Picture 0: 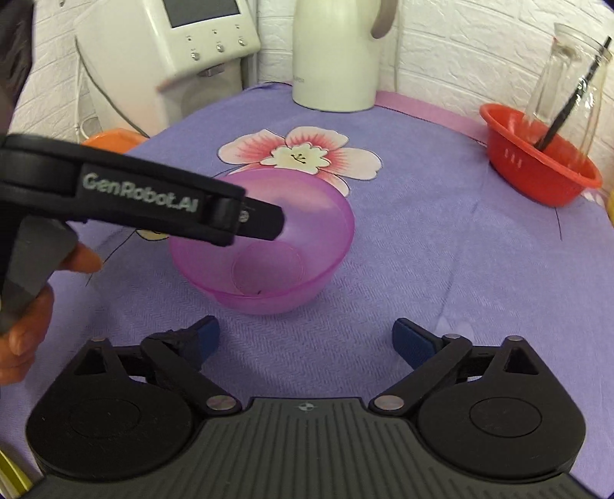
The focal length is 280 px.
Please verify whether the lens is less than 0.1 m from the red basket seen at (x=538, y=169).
no

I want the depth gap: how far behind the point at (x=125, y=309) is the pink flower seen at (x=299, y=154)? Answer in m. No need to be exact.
0.12 m

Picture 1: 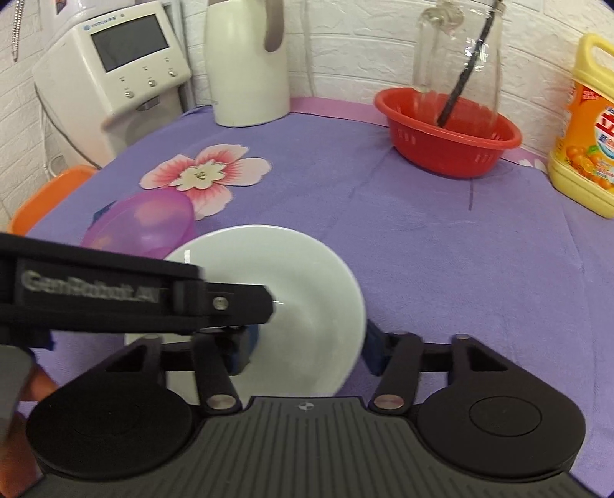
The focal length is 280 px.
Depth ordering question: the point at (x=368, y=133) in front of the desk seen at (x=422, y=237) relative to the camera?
no

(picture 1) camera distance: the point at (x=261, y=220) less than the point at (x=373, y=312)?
no

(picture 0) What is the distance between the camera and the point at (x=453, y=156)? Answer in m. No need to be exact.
0.30 m

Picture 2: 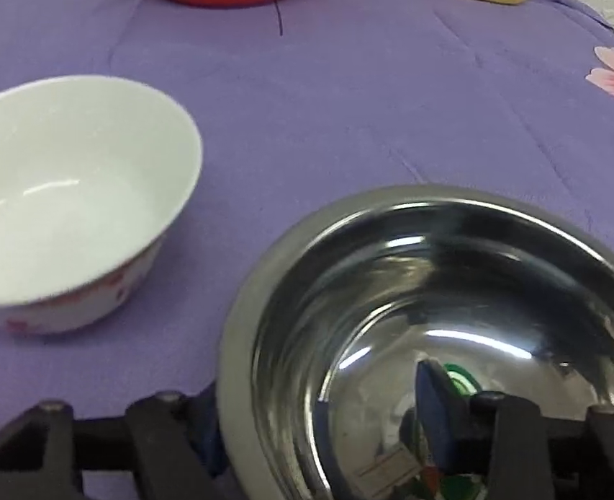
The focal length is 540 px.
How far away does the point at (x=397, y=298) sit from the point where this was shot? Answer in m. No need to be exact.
0.17 m

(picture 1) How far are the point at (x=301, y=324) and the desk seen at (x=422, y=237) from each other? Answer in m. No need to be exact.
0.13 m

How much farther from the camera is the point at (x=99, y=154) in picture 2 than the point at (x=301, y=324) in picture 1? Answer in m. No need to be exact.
0.04 m

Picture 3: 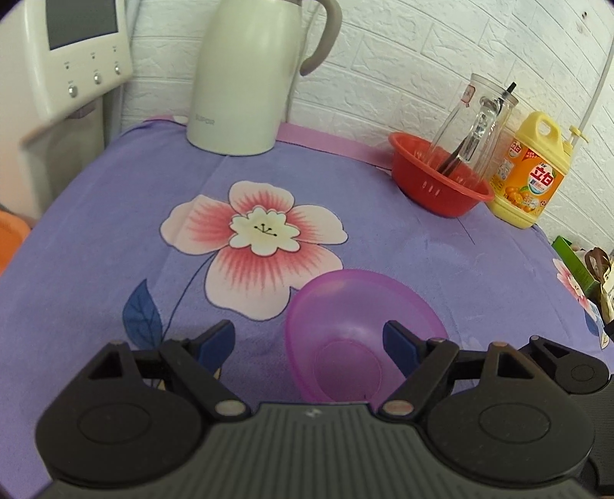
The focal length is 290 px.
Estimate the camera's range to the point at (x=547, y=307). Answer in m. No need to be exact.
0.31 m

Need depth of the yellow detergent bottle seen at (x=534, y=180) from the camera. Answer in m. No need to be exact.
0.41 m

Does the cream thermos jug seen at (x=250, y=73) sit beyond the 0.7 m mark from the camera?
no

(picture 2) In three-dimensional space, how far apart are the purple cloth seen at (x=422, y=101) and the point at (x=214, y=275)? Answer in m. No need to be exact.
0.18 m

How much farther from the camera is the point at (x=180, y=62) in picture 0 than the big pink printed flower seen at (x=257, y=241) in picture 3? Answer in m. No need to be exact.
0.11 m

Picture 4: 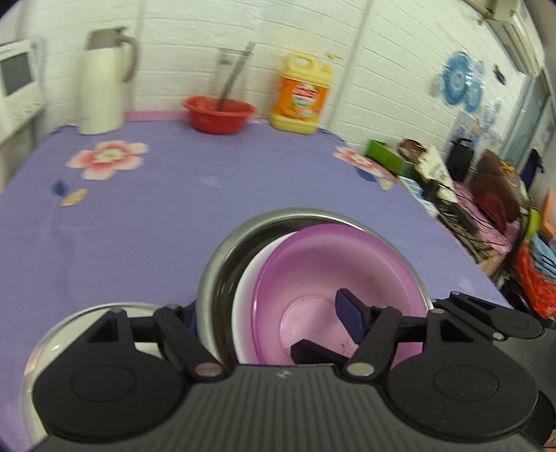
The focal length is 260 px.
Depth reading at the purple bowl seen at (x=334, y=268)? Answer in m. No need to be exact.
0.17 m

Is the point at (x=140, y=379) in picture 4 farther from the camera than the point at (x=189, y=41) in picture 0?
no

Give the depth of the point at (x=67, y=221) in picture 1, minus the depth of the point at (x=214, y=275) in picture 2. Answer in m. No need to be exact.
0.07 m

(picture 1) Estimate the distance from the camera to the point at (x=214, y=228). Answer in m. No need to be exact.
0.24 m

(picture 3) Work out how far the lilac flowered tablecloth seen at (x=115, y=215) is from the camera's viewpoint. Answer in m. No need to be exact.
0.20 m

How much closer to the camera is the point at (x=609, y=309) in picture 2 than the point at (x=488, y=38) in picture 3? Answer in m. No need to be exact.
0.17 m

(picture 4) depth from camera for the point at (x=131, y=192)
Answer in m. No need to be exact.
0.33 m

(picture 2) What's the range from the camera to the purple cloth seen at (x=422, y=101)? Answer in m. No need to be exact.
0.31 m

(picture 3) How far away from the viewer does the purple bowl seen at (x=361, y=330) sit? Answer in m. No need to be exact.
0.19 m

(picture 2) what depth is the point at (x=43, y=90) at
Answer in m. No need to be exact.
0.19 m

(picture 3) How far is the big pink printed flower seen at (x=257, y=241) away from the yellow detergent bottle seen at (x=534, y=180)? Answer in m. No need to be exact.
0.51 m

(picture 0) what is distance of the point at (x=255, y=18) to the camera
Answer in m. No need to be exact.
0.43 m

